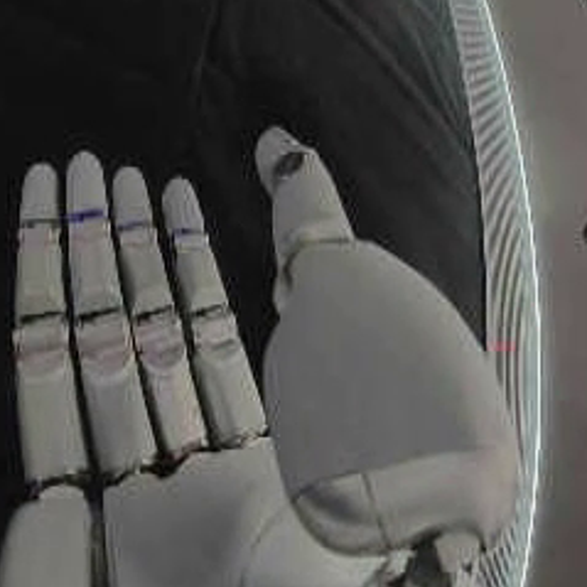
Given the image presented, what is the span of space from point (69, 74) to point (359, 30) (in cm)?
89.7

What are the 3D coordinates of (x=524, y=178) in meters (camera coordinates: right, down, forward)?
(1.036, -0.384, 1.239)

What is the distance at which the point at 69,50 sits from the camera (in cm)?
43.1

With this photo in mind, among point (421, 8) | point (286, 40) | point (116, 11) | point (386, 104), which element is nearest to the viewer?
point (116, 11)

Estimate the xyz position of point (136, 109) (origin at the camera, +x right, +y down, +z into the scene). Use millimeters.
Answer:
(-279, -259, 507)

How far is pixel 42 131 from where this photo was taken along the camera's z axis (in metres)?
0.408

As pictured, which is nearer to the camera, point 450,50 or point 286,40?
point 286,40

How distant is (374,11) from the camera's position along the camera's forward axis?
1033 mm

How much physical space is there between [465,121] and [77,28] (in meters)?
1.662

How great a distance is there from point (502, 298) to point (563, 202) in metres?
0.416

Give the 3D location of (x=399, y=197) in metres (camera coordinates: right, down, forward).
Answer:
(0.326, -0.231, 0.972)

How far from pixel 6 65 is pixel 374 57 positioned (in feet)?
3.401

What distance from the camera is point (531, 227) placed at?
1196mm

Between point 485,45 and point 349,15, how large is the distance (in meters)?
1.089

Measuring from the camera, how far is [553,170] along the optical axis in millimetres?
1128

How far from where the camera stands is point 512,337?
1131 millimetres

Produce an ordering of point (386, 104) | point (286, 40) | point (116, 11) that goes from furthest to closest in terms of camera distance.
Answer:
1. point (386, 104)
2. point (286, 40)
3. point (116, 11)

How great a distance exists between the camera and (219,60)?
61.7 centimetres

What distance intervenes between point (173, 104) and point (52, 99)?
0.724 ft

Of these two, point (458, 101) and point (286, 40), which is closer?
point (286, 40)

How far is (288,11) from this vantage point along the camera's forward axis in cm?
75.4

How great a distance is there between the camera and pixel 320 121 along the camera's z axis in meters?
0.786

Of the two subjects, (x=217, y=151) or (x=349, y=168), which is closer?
(x=217, y=151)
